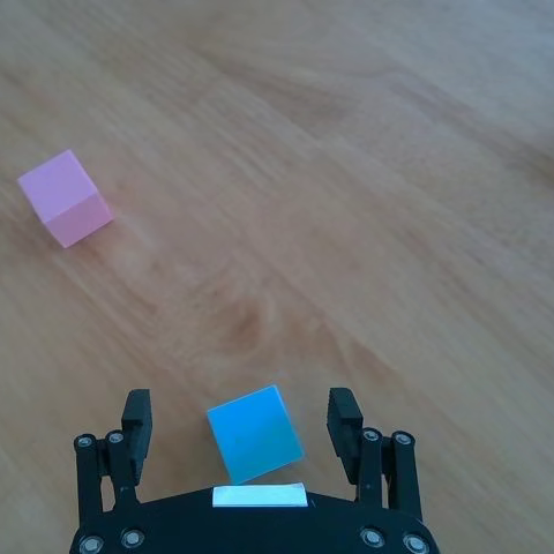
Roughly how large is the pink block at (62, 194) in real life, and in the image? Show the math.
Physical size ~ 4.1 cm
Endpoints: (43, 162), (87, 235)
Size in the image = sqrt((87 - 43)**2 + (235 - 162)**2) = 85 px
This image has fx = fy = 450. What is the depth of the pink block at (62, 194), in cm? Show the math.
Depth = focal length * physical size / size in the image = 450 * 4.1 / 85 = 21.7 cm
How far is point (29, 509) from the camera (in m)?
0.200
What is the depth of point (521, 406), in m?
0.205
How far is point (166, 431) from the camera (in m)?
0.209
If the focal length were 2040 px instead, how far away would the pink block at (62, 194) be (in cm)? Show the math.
Depth = focal length * physical size / size in the image = 2040 * 4.1 / 85 = 98.4 cm
